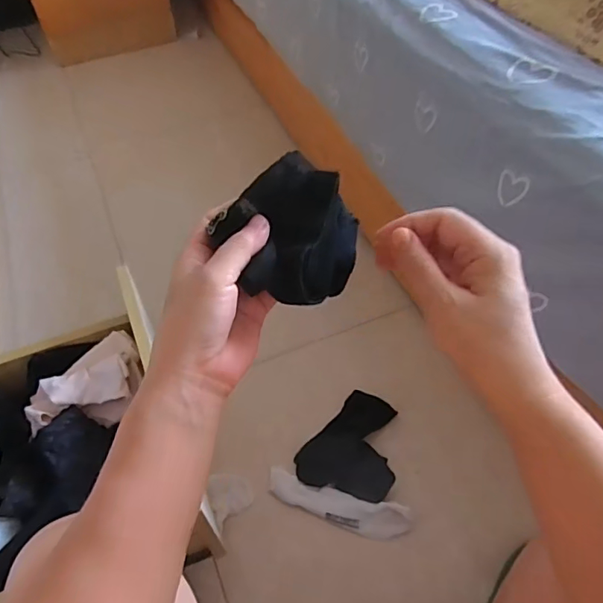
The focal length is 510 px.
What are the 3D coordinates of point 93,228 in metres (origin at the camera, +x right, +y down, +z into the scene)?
(-0.546, -0.189, 1.326)

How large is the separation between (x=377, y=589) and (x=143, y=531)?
55.5 centimetres

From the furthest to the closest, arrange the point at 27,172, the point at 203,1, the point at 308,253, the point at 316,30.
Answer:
the point at 203,1
the point at 27,172
the point at 316,30
the point at 308,253

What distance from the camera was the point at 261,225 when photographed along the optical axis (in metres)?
0.330

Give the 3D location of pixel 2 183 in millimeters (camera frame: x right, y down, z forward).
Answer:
(-785, -307, 1324)

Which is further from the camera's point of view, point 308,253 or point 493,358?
point 308,253

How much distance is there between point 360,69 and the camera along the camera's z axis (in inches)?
33.93

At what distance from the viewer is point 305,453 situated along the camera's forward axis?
0.815 meters

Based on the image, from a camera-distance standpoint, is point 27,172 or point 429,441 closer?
point 429,441

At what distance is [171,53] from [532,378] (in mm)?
1803

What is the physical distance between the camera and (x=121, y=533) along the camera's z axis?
0.274 meters

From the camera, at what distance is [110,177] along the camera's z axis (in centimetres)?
137.5

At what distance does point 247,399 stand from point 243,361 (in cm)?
57.5

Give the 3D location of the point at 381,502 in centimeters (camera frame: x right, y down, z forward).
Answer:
(12.0, 30.4, 75.5)

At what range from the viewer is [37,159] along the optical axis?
141.0 centimetres

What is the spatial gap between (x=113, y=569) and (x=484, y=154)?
1.963 feet

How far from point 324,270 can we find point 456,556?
60.0 cm

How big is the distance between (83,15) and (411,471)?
1659 mm

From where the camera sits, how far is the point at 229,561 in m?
0.717

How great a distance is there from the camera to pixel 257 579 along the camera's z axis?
71.0 centimetres

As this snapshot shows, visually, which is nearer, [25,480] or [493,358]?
[493,358]

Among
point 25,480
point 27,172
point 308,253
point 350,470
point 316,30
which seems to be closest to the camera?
point 308,253
